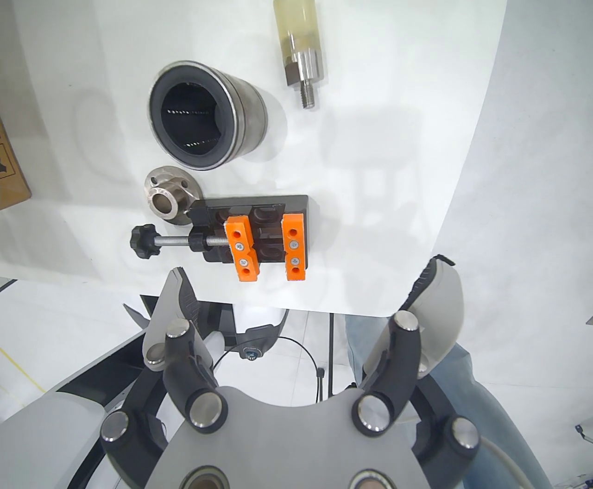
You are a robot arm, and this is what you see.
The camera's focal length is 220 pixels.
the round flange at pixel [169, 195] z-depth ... 19cm
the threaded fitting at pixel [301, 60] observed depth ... 13cm
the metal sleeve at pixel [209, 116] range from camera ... 17cm
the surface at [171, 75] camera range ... 11cm
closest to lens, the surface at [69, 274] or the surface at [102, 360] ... The surface at [69, 274]
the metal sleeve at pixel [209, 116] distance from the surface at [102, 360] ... 60cm
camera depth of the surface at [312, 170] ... 19cm
